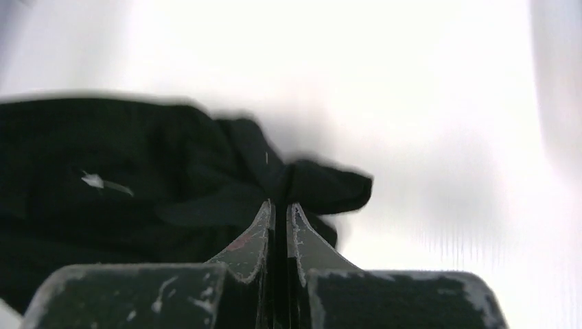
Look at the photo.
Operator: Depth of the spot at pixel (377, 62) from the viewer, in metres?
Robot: Somewhere near 0.392 metres.
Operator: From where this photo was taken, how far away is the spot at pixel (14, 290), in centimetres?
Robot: About 31.1 centimetres from the camera.
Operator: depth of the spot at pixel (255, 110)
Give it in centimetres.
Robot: Its depth is about 42.1 centimetres.
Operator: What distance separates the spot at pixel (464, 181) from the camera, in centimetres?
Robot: It's about 32.2 centimetres away.
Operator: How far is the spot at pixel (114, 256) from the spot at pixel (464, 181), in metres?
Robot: Somewhere around 0.395 metres.
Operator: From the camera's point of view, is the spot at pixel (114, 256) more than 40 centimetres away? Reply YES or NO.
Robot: NO
